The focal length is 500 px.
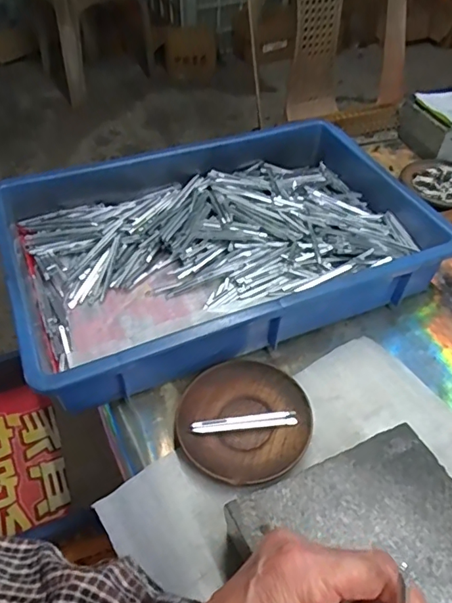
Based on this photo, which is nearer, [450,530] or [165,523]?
[450,530]

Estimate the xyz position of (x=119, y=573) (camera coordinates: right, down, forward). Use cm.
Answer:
(-5.4, 13.9, 25.2)

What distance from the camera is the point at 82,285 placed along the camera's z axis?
531mm

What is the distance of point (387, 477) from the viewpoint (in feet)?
1.137

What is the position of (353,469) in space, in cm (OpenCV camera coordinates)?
(9.1, 12.0, 35.1)

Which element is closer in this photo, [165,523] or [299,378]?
[165,523]

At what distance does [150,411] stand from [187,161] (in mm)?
313

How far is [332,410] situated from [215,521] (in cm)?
14.5

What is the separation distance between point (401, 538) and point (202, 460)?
161 millimetres

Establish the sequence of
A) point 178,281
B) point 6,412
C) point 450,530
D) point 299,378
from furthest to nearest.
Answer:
point 6,412, point 178,281, point 299,378, point 450,530

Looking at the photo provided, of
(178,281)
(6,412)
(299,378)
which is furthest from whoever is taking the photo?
(6,412)

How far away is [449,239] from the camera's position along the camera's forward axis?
0.495 m

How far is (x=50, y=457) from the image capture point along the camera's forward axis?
69.8cm

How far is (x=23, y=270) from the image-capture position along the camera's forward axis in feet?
1.735

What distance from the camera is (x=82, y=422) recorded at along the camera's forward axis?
2.340 feet

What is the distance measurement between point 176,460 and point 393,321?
0.877 ft

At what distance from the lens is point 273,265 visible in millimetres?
536

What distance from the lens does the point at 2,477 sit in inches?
26.79

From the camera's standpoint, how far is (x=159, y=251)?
0.559m

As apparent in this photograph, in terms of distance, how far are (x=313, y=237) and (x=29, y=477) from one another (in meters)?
0.500

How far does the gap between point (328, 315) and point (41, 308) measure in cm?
28.8

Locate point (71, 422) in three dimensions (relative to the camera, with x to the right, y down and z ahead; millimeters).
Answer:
(-226, 177, 723)
